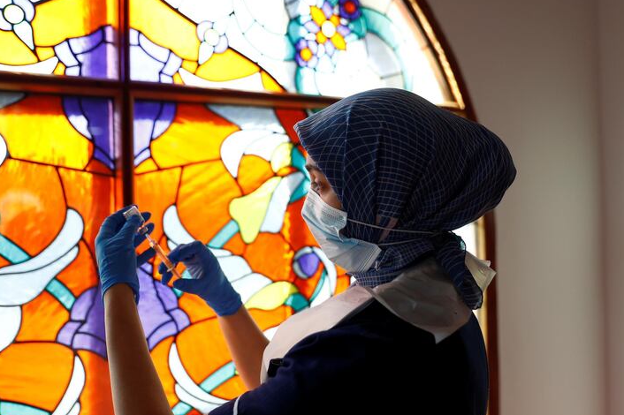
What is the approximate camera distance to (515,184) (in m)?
2.28

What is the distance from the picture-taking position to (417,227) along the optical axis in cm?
105

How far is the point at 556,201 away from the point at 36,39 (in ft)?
6.11

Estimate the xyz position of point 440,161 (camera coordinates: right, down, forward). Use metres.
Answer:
(0.20, -0.07, 0.99)

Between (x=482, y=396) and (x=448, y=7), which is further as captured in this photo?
(x=448, y=7)

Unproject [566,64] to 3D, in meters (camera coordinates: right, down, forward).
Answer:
(0.98, -0.55, 2.40)

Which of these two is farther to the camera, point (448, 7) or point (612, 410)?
point (612, 410)

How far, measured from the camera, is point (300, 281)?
6.25 feet

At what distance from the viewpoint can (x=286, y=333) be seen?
1.14 meters

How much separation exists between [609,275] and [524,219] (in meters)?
0.51

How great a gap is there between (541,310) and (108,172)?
1651 mm

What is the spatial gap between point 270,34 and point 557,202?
129 centimetres

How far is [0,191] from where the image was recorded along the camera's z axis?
143cm

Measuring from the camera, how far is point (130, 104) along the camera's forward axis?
1.54 metres

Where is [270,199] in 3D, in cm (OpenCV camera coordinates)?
(-12, -2, 184)

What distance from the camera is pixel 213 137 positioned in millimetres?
1727

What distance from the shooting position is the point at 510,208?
89.1 inches

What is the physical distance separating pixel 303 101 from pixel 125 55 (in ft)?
1.78

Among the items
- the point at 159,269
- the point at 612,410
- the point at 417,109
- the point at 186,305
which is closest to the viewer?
the point at 417,109

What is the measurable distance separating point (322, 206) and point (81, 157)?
2.37 feet

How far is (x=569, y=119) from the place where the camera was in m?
2.41

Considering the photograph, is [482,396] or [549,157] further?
[549,157]

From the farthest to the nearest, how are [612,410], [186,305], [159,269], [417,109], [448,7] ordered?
1. [612,410]
2. [448,7]
3. [186,305]
4. [159,269]
5. [417,109]
